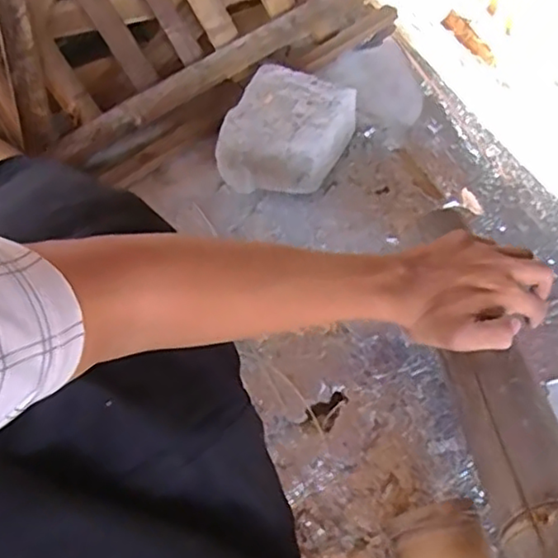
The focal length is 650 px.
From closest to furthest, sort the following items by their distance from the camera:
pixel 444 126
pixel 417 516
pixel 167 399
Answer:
1. pixel 167 399
2. pixel 417 516
3. pixel 444 126

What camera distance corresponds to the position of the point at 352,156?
754 mm

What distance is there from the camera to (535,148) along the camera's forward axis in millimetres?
1286

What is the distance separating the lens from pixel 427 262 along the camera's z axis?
0.556 meters

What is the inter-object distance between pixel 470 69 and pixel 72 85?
1072 mm

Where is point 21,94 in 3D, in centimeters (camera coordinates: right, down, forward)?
(-27.0, -19.4, 68.3)

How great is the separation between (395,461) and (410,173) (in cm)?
32.1

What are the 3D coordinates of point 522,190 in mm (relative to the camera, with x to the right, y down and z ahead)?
(279, -101, 728)

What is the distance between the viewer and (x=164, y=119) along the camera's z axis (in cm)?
73.5

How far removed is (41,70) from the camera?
69.1 centimetres

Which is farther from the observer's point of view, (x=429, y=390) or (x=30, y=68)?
(x=30, y=68)

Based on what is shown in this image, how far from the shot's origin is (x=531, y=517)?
1.432 feet

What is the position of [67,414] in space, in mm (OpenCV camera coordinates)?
(-123, 79, 382)

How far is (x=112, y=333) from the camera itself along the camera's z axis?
353 millimetres

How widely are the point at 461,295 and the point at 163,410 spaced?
0.269 meters

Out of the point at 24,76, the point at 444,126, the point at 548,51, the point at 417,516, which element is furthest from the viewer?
the point at 548,51

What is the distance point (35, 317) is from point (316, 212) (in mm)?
465

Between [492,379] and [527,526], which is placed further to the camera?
[492,379]

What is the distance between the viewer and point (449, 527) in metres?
0.490

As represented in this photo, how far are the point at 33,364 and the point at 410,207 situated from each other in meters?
0.508

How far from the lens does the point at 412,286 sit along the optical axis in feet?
1.785

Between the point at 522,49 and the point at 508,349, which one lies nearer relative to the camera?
the point at 508,349

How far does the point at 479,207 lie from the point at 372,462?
12.06 inches
